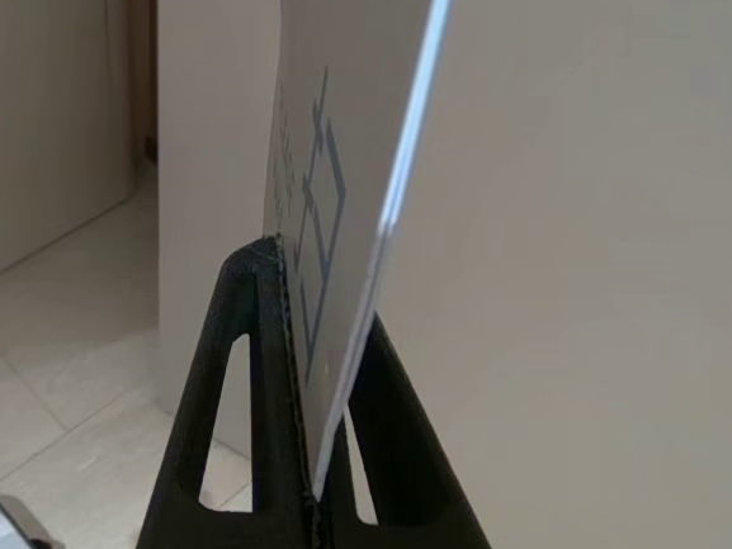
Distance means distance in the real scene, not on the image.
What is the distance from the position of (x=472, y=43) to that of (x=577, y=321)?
208 millimetres

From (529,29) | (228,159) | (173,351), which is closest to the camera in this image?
(529,29)

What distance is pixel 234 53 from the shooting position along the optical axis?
0.536 meters

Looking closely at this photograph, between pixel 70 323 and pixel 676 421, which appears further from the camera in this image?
pixel 70 323

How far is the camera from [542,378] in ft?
2.072

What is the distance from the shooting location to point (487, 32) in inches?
17.96

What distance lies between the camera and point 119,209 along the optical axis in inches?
47.69

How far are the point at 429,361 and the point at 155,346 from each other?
0.513 metres

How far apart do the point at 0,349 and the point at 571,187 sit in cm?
80.1

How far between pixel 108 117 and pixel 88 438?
0.462m

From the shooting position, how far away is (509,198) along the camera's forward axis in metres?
0.528

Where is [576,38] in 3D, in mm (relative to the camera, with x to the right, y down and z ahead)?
(101, -116, 437)

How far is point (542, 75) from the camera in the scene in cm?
45.9

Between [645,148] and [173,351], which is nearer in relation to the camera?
[645,148]

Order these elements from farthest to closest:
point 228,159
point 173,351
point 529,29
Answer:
point 173,351
point 228,159
point 529,29

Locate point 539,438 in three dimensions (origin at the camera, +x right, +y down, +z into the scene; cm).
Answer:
(13.4, 13.1, 68.4)

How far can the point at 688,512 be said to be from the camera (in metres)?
0.668

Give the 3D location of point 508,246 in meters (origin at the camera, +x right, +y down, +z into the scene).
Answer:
(0.088, -0.017, 0.555)

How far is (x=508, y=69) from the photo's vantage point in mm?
465

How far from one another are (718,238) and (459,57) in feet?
0.561

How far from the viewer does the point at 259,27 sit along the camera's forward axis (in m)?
0.516

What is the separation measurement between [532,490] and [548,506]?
25mm
